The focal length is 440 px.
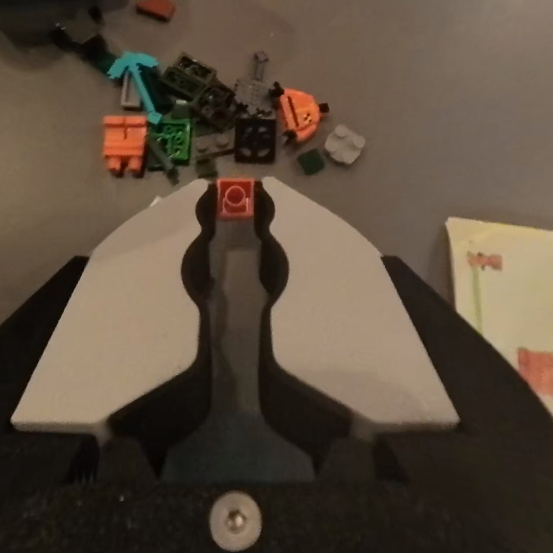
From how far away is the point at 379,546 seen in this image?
0.176 ft

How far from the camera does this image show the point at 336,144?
6.63 inches

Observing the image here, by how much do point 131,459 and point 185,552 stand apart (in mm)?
15

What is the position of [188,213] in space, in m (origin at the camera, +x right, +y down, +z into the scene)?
(-0.022, -0.016, 0.106)

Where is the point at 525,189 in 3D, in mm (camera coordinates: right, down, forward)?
(99, -37, 183)

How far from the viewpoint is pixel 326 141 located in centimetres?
17.3

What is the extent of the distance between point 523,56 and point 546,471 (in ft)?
0.616

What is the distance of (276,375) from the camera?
0.074 metres

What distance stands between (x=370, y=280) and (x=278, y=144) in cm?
9.6

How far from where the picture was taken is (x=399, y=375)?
7.6cm

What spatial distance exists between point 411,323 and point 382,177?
4.11 inches

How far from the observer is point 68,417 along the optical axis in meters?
0.065

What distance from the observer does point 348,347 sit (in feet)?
0.260

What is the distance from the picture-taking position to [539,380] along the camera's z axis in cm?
16.4

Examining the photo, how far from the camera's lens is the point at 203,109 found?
163 millimetres

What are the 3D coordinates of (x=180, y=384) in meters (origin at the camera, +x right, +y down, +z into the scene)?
(-0.015, 0.016, 0.071)
